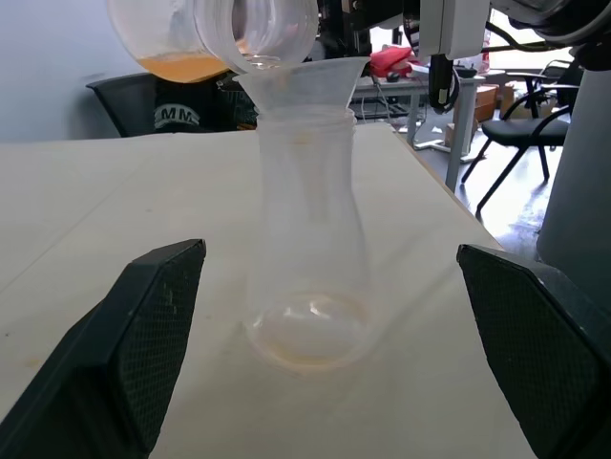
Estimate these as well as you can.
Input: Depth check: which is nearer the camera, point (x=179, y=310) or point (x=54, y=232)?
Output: point (x=179, y=310)
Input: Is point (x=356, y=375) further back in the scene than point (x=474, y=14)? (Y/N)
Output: Y
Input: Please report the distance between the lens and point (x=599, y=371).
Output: 5.6 centimetres
